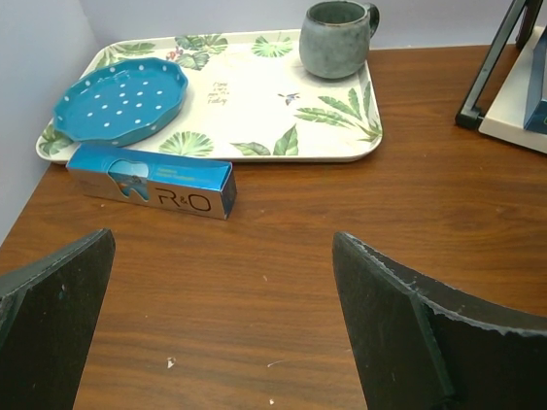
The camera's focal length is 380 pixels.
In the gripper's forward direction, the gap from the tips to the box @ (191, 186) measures 16.8 cm.
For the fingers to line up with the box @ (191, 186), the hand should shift 4.1 cm left.
